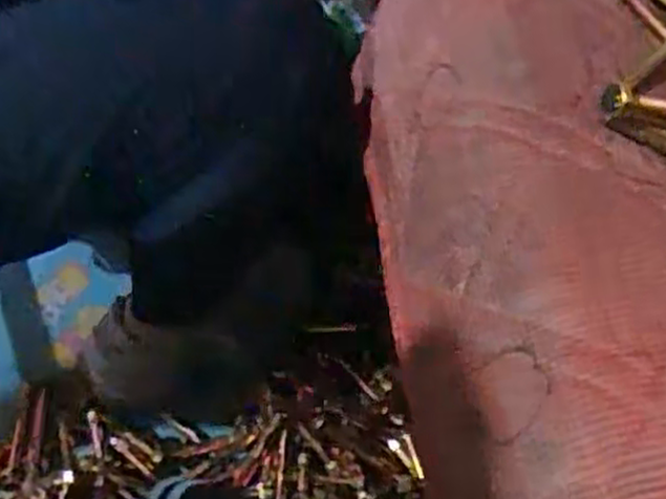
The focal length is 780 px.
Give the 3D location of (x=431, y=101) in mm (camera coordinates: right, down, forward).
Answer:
(57, -85, 439)

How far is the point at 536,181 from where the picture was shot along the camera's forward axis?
1.178 ft

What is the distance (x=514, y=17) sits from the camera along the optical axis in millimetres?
407

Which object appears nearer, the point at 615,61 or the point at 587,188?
the point at 587,188

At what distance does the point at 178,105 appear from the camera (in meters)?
0.59

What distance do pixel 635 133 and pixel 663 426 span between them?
0.499 ft

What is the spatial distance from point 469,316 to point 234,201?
38.3 cm

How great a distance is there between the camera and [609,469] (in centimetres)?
27.8

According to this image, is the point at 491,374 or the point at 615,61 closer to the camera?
the point at 491,374

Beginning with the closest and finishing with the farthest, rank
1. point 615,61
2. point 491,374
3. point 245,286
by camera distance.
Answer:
1. point 491,374
2. point 615,61
3. point 245,286

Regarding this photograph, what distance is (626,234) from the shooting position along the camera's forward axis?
0.34 meters

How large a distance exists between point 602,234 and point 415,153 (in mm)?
128

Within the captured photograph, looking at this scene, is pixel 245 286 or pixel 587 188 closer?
pixel 587 188

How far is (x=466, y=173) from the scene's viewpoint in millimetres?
386

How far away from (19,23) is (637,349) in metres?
0.41

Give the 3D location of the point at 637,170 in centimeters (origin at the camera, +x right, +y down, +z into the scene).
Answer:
(14.6, -3.8, 36.0)

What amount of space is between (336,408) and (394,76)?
0.36m

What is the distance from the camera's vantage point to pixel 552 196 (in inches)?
13.88

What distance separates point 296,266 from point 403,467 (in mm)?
215

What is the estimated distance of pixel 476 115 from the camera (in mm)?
398

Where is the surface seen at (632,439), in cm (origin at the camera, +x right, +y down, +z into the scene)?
(11.1, 7.0, 28.2)

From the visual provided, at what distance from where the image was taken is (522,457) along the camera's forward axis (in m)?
0.29

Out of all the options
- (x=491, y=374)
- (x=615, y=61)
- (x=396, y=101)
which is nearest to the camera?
(x=491, y=374)
